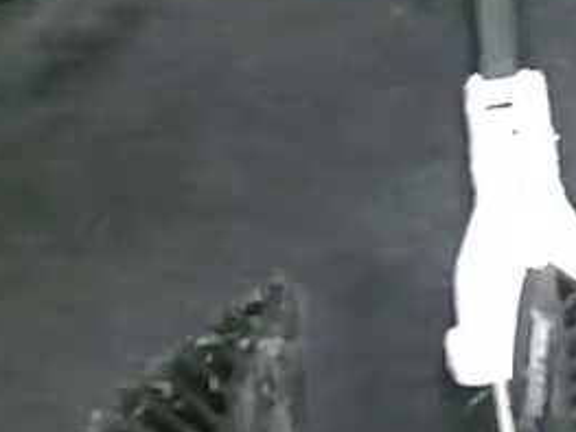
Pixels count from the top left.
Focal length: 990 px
How much depth separates the spot at pixel (553,430) from the spot at pixel (366,119)?
a. 2.5 centimeters
b. 9.2 centimeters
c. 4.8 centimeters
Answer:
a
So how far away from us is the plug at (515,220) in this picture?
a. 12.4 centimeters
b. 20.3 centimeters
c. 7.5 centimeters
Answer:
a
Is the spot at pixel (7,343) more distant from the camera than 6 centimeters?
a. No
b. Yes
Answer:
b
Estimate the distance from the camera to the spot at pixel (132,216).
a. 12.9 centimeters
b. 26.0 centimeters
Answer:
a
What distance is the spot at pixel (176,154) from the camera at?
a. 12.6 centimeters
b. 22.3 centimeters
c. 39.5 centimeters
d. 69.8 centimeters
Answer:
a
Guess how far the spot at pixel (314,16) is from the lens.
a. 26.3 centimeters
b. 12.0 centimeters
Answer:
b
quick q: the spot at pixel (425,251) under 6 centimeters from the cam?
a. Yes
b. No
Answer:
b
